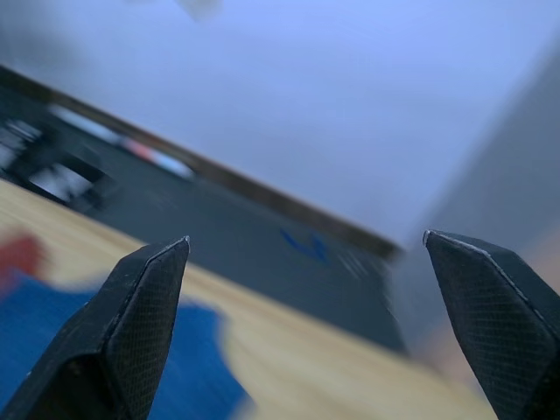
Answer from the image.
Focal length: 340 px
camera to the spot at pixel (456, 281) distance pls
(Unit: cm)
about 8.8 centimeters
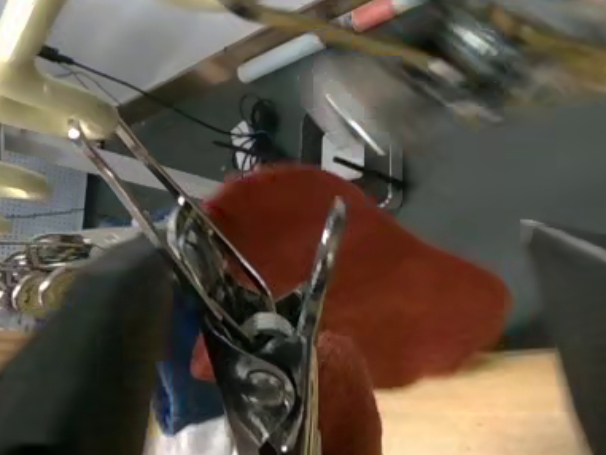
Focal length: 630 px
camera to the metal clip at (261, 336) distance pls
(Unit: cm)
about 9.7 centimeters
